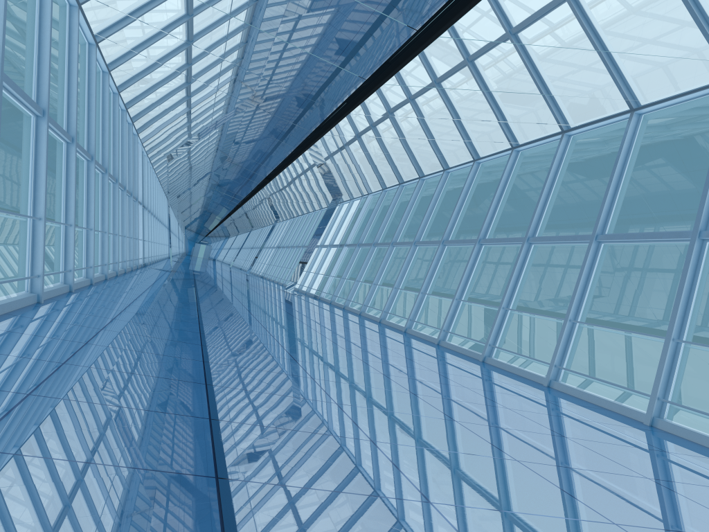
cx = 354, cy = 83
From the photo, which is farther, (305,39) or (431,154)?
(431,154)

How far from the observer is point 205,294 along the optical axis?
13690 millimetres

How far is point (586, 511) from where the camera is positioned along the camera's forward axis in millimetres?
3067

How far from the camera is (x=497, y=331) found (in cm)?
1041

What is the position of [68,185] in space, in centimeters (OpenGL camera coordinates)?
(-451, -162, -924)

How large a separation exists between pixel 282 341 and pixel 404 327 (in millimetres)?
7238

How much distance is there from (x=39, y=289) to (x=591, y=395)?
7009mm

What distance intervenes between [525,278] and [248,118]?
1139 inches

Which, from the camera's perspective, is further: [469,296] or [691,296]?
[469,296]

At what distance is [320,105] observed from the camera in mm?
10046

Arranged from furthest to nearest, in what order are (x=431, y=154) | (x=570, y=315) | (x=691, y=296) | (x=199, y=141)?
(x=199, y=141) > (x=431, y=154) > (x=570, y=315) > (x=691, y=296)

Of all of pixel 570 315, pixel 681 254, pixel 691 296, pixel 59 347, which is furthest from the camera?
pixel 681 254

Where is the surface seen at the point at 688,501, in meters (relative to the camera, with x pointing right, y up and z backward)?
(2.08, -2.60, -3.65)

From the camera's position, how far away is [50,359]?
4.21 metres

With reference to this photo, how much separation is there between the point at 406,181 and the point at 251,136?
7.60 m

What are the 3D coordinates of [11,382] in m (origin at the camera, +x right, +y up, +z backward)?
(-2.01, -1.75, -3.44)

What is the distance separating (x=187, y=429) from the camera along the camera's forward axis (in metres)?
3.18

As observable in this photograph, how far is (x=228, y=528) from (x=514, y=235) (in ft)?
122

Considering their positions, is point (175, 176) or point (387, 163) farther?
point (175, 176)

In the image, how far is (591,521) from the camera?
2.93 meters

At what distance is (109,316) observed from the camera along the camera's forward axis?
22.7 feet

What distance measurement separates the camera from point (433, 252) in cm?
3329

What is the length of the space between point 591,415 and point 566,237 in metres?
3.82
